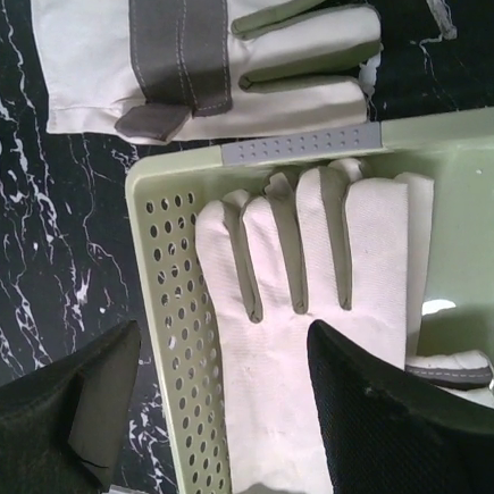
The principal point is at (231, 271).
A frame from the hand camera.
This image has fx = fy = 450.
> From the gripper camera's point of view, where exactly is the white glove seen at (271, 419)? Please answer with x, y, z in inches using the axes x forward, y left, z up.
(13.4, -1.2, -4.4)
